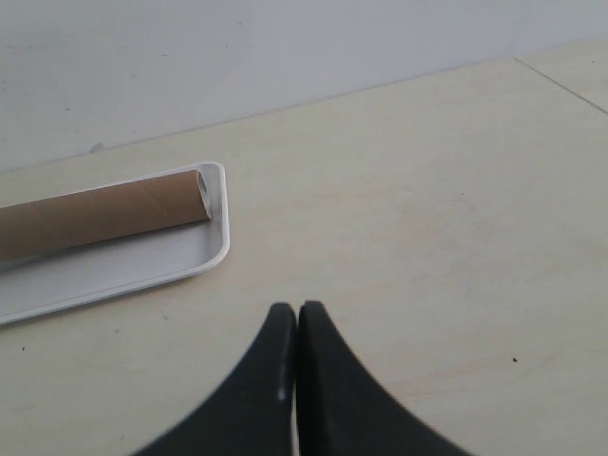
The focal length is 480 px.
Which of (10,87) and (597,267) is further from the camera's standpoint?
(10,87)

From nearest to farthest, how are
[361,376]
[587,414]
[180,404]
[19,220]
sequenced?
[361,376] → [587,414] → [180,404] → [19,220]

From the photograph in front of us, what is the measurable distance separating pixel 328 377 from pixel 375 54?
0.650 meters

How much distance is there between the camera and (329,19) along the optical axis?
24.58 inches

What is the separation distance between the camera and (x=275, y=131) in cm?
64.5

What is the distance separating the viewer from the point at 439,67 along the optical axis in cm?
69.8

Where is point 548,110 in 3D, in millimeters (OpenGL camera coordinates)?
(281, 136, -556)

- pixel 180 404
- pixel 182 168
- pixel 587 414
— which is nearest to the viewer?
pixel 587 414

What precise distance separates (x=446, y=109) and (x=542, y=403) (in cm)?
40.8

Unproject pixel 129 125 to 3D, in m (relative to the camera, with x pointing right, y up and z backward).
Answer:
(-0.245, 0.144, -0.671)

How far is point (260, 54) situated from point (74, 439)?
0.496 metres

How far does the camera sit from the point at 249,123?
0.679 metres

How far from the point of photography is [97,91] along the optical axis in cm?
63.2

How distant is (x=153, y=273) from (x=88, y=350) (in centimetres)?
8.5

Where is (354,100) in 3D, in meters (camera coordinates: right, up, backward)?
(0.072, 0.182, -0.680)

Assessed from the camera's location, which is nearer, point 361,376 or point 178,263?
point 361,376

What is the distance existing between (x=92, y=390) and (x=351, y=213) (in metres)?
0.261

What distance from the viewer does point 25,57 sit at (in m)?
0.591

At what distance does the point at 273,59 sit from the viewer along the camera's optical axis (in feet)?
2.121

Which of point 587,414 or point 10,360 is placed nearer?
point 587,414

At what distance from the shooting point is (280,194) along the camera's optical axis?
51.4 cm

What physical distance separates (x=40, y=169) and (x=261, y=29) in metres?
0.365

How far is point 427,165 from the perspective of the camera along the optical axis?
508mm
